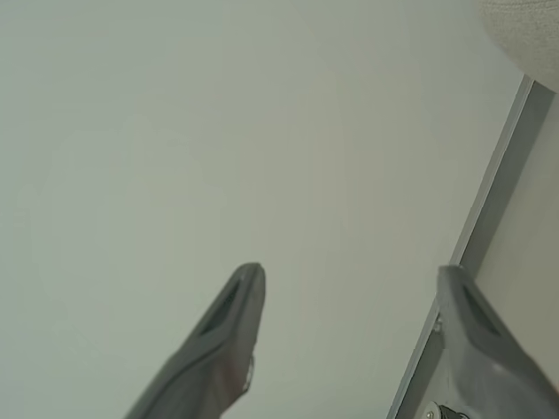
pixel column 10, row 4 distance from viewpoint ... 56.8 centimeters
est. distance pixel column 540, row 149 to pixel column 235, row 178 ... 49.6 centimeters
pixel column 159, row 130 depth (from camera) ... 63.8 centimeters
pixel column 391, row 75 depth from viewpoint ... 62.3 centimeters
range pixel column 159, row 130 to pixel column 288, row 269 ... 29.5 centimeters
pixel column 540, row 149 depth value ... 67.0 centimeters
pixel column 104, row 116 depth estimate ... 62.5 centimeters
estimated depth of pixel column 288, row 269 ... 73.5 centimeters
